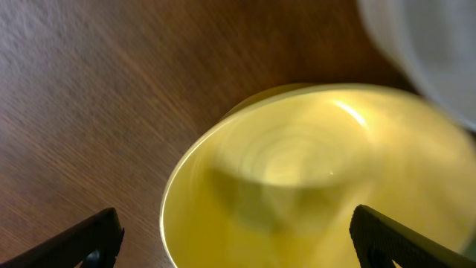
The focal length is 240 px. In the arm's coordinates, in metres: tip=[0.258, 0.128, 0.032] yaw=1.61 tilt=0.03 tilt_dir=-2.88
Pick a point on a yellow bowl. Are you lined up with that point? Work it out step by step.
Yellow bowl: pixel (328, 148)
Where the gripper would land: (238, 164)
Offset right in the picture ≈ 0.048 m
Offset up in the picture ≈ 0.010 m
Picture right, in the arm's axes = (cos(yaw), sin(yaw)) = (cos(1.61), sin(1.61)) = (-0.039, 0.999)
Picture up, in the arm's axes = (-sin(yaw), cos(yaw)) = (-0.999, -0.039)
Move = offset right × picture right + offset up × picture up = 0.048 × (-0.039, 0.999) + 0.010 × (-0.999, -0.039) = (-0.012, 0.048) m
Target = tip + move = (0.258, 0.128) + (-0.012, 0.048) = (0.246, 0.176) m
Length of the move = √((-0.012)² + 0.048²) = 0.049 m
Lined up (within 0.02 m)? 0.049 ≥ 0.02, so no
